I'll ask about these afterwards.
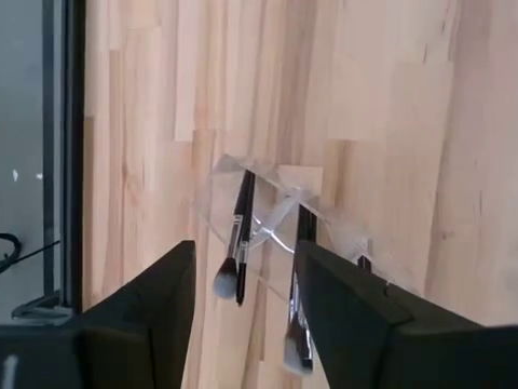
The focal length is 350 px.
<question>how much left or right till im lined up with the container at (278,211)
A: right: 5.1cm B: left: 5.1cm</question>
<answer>A</answer>
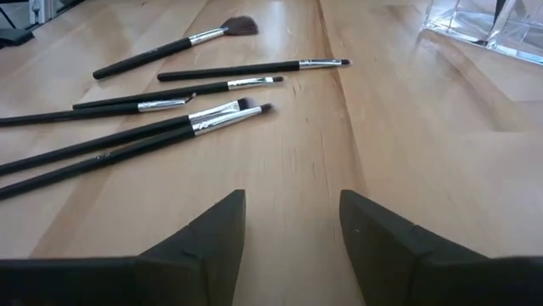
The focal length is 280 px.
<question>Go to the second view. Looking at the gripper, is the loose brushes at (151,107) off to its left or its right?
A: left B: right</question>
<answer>A</answer>
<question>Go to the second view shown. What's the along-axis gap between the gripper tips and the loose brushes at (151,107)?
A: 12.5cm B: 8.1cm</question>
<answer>B</answer>
